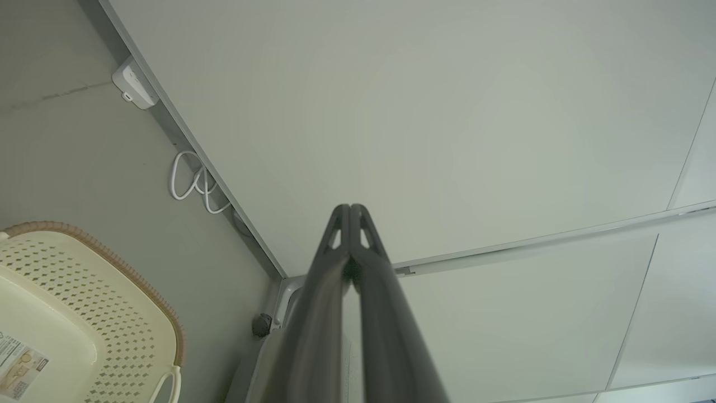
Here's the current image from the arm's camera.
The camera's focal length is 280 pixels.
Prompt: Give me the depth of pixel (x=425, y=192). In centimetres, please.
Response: 74.5

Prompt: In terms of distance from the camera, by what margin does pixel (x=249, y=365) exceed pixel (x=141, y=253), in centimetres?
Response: 10.1

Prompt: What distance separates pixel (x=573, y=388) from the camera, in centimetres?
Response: 139.8

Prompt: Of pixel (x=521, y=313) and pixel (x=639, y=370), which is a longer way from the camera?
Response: pixel (x=639, y=370)

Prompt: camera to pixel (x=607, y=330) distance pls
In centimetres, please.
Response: 107.7

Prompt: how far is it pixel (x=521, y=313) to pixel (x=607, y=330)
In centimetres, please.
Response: 42.4

